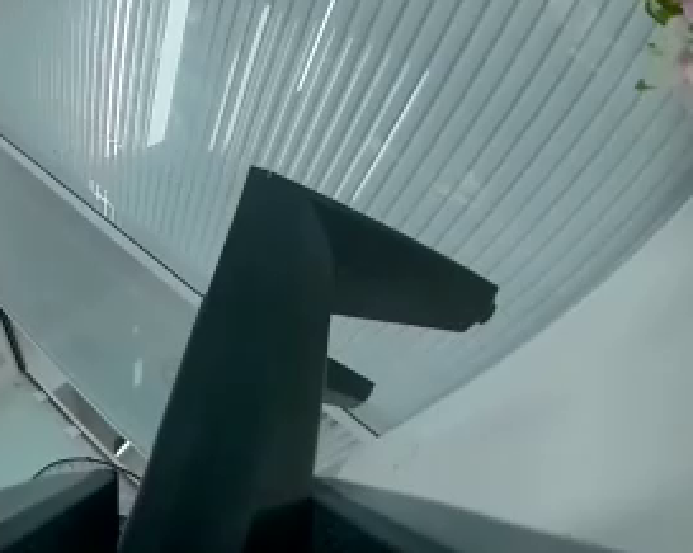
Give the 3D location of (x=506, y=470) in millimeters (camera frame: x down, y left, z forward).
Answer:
(162, -147, 328)

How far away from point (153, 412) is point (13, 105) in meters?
0.953

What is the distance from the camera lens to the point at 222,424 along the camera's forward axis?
0.093 meters

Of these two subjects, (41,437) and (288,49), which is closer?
(288,49)

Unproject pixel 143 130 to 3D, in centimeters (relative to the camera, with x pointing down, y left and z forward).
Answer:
(-24.2, 30.7, 53.4)

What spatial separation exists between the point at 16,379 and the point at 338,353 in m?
2.437

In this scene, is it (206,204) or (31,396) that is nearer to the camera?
(206,204)

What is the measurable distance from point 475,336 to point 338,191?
9.81 inches

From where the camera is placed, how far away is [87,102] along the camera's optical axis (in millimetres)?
538

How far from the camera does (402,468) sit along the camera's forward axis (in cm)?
48.8

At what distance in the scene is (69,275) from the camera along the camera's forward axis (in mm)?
847

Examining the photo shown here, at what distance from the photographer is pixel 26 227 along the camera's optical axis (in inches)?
32.56

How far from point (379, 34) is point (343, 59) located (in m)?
0.047

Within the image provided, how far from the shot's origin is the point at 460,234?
0.460m

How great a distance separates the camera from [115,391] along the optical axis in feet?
3.623

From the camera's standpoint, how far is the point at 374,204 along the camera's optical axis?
47.9 cm

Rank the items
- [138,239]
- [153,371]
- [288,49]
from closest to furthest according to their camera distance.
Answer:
[288,49] < [138,239] < [153,371]

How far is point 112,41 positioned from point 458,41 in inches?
18.98

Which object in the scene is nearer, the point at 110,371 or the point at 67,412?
the point at 110,371

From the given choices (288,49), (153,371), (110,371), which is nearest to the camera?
(288,49)

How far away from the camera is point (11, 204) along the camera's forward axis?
804 mm

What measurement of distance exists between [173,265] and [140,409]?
71.0cm

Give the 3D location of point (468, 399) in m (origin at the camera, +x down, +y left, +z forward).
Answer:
(0.146, -0.153, 0.482)
